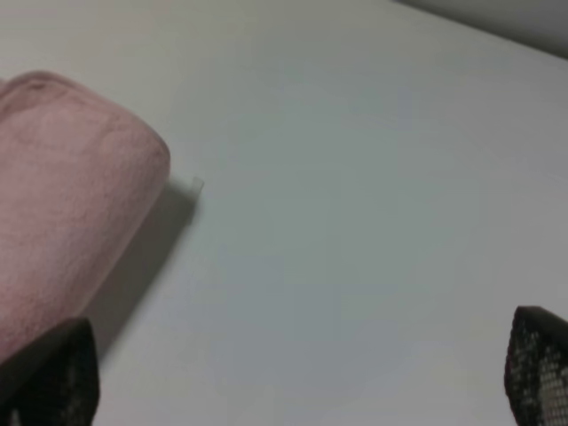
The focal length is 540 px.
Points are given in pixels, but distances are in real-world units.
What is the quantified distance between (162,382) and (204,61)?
0.840ft

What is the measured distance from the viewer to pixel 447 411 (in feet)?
1.156

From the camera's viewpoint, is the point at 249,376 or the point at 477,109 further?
the point at 477,109

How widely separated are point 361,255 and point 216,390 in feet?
0.458

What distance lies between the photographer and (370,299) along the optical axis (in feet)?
1.242

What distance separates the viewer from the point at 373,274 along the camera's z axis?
15.27 inches

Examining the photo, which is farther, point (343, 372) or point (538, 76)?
point (538, 76)

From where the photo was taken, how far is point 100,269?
31.4 centimetres

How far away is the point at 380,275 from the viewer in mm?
388

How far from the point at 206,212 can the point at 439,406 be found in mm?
203

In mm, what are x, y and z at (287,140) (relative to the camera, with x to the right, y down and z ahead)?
(2, -59, 427)

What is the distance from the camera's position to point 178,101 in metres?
0.423

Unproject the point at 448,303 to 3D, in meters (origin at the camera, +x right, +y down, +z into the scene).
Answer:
(0.117, 0.063, 0.389)

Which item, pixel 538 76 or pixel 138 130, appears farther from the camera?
pixel 538 76

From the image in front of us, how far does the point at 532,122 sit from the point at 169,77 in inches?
12.52

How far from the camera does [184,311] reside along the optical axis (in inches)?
13.80

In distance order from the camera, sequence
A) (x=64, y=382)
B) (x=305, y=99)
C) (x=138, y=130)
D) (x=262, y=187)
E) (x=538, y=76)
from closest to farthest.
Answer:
(x=64, y=382) < (x=138, y=130) < (x=262, y=187) < (x=305, y=99) < (x=538, y=76)

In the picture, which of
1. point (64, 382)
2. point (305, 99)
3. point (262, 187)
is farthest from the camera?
point (305, 99)

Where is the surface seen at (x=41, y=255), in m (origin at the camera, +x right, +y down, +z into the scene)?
(-0.131, 0.022, 0.294)

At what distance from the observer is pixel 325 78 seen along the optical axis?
0.463 metres

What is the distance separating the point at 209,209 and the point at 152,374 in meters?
0.119

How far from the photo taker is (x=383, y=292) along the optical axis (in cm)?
38.3

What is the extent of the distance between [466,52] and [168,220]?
0.325 m
